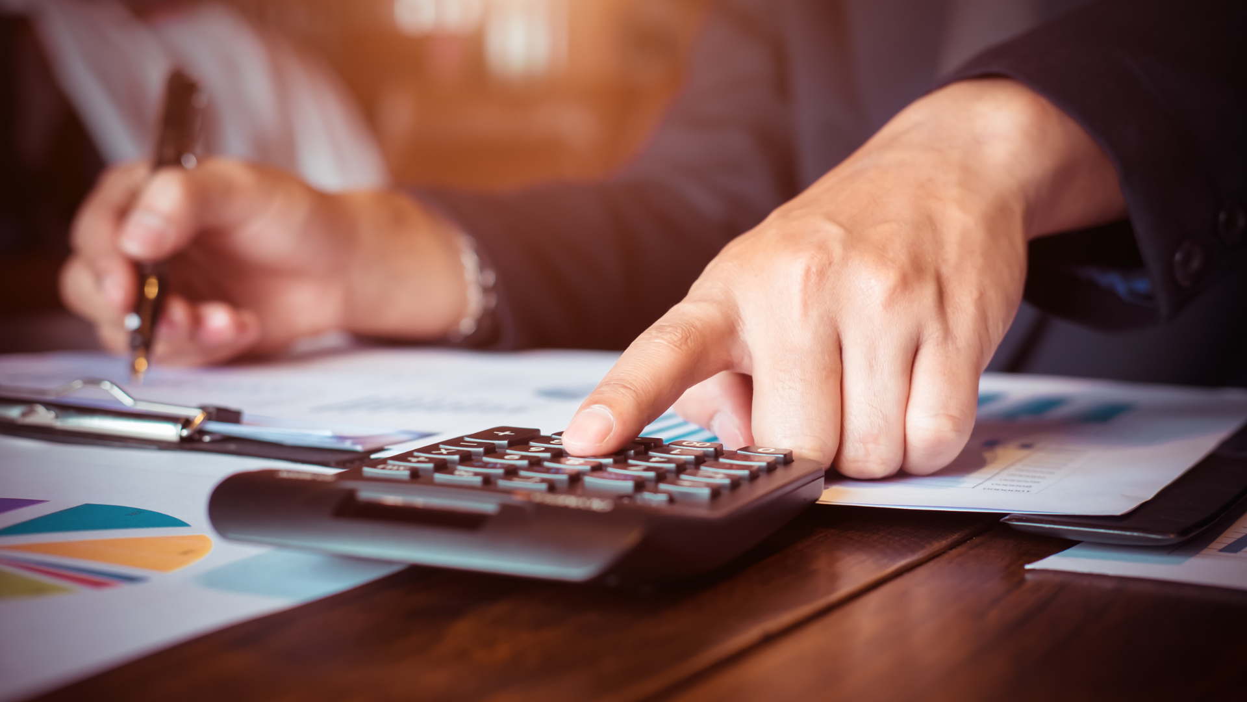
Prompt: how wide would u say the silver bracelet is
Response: Probably around 1.1 cm.

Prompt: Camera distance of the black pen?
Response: About 49.9 cm from the camera.

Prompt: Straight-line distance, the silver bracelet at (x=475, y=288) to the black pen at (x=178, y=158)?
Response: Estimated: 13.7 cm.

